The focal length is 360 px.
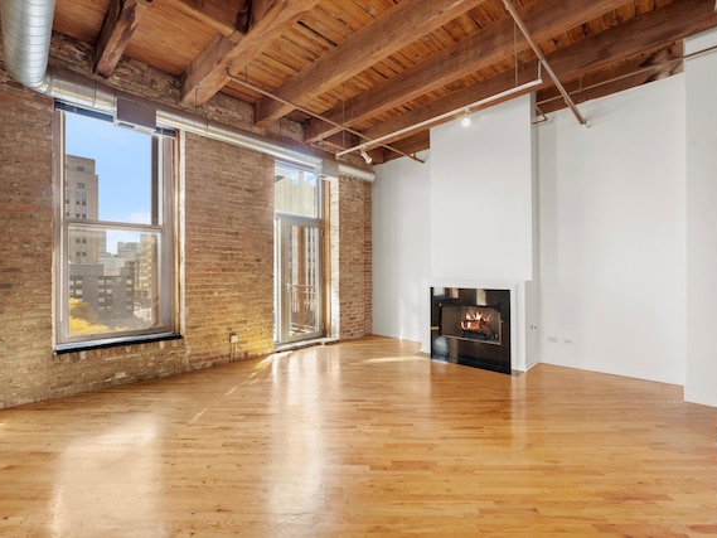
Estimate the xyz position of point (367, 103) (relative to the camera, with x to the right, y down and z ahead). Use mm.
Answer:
(113, -2305, 5011)

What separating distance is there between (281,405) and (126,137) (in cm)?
365

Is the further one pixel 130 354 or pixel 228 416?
pixel 130 354

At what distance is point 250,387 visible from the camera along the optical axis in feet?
13.0

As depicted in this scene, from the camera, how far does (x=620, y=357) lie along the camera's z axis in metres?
4.62

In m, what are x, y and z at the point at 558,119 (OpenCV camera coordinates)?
(2.76, -2.07, 5.09)

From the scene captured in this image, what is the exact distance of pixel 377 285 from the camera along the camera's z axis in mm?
7325

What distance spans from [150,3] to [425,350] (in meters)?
5.24

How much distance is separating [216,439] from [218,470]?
0.48m

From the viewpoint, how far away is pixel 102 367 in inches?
150

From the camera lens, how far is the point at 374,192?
737cm

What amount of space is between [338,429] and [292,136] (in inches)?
185

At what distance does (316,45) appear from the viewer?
3.94 meters

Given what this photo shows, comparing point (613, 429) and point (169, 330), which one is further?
point (169, 330)

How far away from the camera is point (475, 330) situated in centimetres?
517

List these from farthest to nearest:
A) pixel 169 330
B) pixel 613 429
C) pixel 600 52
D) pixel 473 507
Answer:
pixel 169 330 → pixel 600 52 → pixel 613 429 → pixel 473 507

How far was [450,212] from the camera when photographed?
18.0 feet

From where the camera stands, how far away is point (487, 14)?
3.60 meters

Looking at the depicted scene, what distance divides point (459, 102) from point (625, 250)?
2.84m

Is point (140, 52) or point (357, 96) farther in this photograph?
point (357, 96)

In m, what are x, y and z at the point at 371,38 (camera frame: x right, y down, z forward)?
(0.12, -2.30, 3.58)

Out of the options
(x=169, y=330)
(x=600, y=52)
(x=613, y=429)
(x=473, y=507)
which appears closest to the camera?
(x=473, y=507)

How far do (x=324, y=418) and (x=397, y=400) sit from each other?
0.86 meters
